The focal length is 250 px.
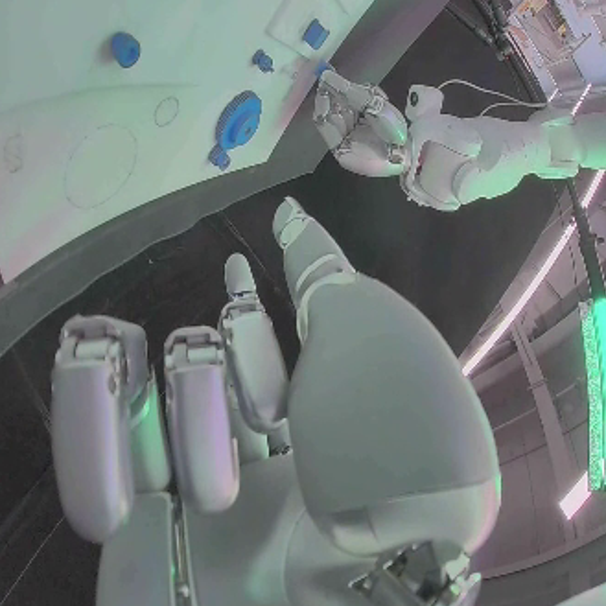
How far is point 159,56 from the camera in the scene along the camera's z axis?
0.11 metres

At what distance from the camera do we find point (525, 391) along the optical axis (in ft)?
6.15

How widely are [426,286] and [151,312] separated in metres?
1.14

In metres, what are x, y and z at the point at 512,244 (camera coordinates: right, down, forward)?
(1.109, -0.254, 1.017)

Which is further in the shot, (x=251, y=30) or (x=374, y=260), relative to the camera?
(x=374, y=260)

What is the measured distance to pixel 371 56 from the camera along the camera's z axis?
1.299 ft

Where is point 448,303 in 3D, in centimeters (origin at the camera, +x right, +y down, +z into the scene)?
(72.3, -0.1, 110.9)

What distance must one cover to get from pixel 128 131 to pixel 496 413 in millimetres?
3041

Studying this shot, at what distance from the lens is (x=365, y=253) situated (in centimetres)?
107.4

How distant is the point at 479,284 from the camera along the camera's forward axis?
1.08 m

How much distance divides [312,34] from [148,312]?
0.74 metres

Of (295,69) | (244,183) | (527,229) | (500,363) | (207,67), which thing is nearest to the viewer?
(207,67)

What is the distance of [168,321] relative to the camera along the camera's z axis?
0.73 metres

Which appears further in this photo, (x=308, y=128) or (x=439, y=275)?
(x=439, y=275)

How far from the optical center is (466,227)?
3.313 ft

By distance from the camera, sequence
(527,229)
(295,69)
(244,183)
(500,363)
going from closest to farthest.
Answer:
(295,69)
(244,183)
(527,229)
(500,363)

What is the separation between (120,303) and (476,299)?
1.52 meters

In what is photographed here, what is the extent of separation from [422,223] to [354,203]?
325 mm

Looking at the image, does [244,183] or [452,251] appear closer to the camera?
[244,183]

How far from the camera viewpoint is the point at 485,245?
102.6 cm

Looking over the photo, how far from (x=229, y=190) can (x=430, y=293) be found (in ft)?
3.38

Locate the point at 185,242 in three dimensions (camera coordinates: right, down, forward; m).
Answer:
(-0.426, -0.176, 0.831)

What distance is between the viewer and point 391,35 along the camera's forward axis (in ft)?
1.22
